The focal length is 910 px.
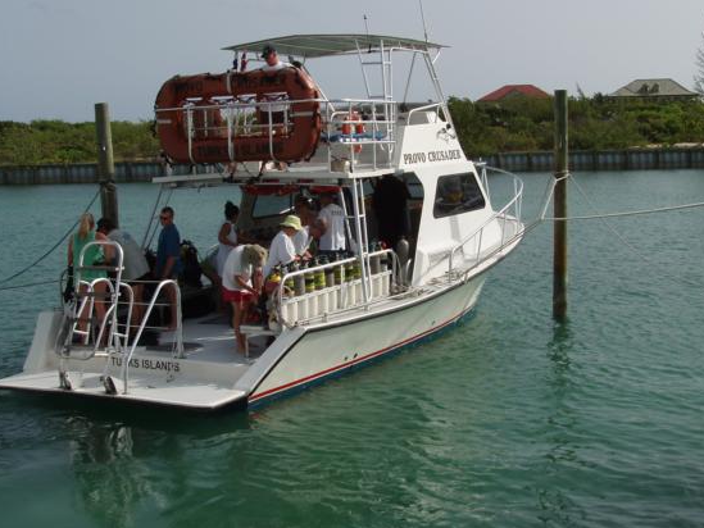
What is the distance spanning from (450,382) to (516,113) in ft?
232

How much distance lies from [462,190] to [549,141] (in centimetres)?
6158

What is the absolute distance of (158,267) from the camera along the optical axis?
1176 cm

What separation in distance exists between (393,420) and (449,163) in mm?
4986

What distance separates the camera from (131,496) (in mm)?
8317

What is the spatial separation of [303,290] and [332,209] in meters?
1.61

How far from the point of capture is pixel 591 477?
28.1 ft

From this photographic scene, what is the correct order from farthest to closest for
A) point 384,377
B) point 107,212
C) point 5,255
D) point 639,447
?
point 5,255, point 107,212, point 384,377, point 639,447

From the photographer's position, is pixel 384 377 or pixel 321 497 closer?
pixel 321 497

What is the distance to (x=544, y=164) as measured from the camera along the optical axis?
216 feet

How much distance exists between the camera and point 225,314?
497 inches

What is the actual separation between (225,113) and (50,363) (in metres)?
3.72

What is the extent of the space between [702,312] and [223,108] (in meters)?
9.36

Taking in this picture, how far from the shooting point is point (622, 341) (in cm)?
1394

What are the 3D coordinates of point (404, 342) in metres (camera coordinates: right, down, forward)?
(0.74, 1.11, 12.89)

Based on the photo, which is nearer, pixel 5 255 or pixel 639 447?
pixel 639 447

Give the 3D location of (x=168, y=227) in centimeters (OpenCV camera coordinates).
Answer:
(-235, -47, 1167)

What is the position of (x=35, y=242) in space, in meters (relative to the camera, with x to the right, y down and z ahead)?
(-10.77, -0.72, 30.93)

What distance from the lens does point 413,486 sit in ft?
27.9

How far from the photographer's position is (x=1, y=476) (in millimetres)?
8729

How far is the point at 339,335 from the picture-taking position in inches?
434

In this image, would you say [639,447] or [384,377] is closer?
[639,447]

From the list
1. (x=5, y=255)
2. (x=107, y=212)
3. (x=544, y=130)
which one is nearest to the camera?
(x=107, y=212)
